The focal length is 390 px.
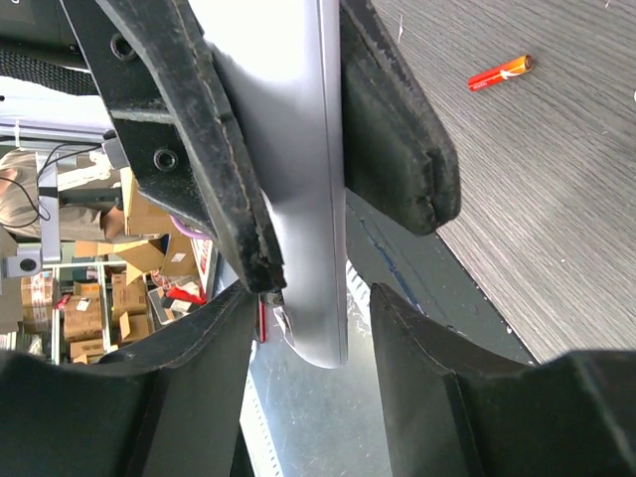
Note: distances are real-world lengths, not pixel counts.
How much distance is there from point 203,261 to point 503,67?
71.4 cm

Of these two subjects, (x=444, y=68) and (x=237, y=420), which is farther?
(x=444, y=68)

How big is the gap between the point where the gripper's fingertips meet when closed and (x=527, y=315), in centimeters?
17.6

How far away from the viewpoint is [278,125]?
0.07m

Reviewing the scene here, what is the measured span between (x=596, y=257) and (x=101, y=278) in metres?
4.16

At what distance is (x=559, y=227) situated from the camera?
0.23m

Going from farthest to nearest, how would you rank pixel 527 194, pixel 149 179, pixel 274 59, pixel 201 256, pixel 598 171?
pixel 201 256, pixel 527 194, pixel 598 171, pixel 149 179, pixel 274 59

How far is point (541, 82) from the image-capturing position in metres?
0.24

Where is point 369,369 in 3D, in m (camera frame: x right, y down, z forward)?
(0.050, 0.131, 0.390)

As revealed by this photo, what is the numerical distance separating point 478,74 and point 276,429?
1.755ft

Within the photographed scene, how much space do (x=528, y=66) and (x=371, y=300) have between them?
0.651 feet

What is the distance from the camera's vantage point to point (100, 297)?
3549 mm

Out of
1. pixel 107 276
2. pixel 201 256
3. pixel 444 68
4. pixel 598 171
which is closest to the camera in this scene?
pixel 598 171

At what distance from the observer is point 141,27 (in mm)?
64

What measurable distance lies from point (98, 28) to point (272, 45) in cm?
6.5

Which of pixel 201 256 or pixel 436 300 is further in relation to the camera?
pixel 201 256

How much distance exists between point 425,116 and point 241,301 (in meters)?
0.08

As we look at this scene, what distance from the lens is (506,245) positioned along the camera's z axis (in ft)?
0.87

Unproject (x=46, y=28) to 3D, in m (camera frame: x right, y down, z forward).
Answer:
(-0.109, -0.084, 0.154)

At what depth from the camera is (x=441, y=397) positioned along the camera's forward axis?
62mm

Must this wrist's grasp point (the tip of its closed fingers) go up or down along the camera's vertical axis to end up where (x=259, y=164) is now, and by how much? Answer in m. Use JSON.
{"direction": "up", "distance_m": 0.032}

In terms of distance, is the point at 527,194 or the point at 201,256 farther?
the point at 201,256

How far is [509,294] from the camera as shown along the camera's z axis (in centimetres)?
26.3

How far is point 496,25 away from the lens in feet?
0.86

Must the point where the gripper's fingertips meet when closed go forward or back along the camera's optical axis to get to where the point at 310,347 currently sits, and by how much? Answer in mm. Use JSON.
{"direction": "back", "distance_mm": 23}

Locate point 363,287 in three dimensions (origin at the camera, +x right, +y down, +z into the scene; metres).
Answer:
(0.044, 0.050, 0.396)

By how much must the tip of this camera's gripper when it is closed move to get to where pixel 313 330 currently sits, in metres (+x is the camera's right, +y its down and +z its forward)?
(0.001, 0.010, -0.031)
